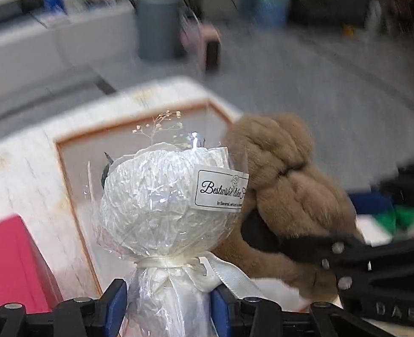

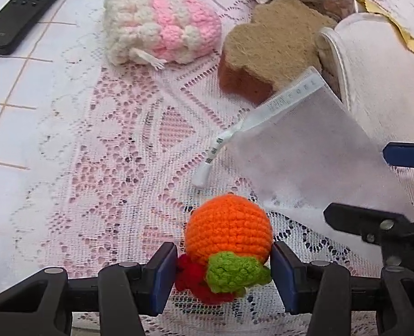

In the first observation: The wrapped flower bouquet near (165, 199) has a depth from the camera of 125 mm.
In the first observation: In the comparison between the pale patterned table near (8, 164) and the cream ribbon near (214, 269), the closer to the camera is the cream ribbon.
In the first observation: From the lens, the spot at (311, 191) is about 205 mm away.
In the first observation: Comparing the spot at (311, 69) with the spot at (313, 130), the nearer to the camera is the spot at (313, 130).
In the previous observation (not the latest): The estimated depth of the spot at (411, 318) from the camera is 109 mm.
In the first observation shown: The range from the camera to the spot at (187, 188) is 127 mm.
